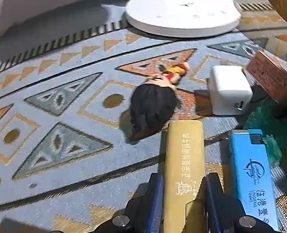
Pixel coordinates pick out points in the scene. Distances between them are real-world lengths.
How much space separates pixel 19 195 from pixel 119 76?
0.133 meters

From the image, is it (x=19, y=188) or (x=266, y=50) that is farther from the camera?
(x=266, y=50)

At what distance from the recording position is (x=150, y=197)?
93mm

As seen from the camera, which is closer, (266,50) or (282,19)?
(266,50)

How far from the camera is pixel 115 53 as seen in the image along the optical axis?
22.9cm

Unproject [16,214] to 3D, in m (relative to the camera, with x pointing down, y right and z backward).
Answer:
(0.066, -0.093, -0.125)

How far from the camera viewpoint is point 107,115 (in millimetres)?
173

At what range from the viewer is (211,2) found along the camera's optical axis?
26.3 cm

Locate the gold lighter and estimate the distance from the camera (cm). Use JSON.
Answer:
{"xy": [184, 177], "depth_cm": 11.6}

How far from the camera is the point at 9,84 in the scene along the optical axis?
224 mm

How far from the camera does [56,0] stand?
0.307 m

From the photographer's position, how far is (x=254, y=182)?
0.110 meters

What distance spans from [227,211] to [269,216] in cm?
4.0

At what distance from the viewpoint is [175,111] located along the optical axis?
167 millimetres

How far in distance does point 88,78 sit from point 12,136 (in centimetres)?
9.0

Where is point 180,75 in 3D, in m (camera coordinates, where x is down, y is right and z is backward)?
(-0.033, 0.029, -0.172)

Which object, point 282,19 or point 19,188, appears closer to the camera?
point 19,188

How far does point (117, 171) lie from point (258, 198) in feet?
0.291
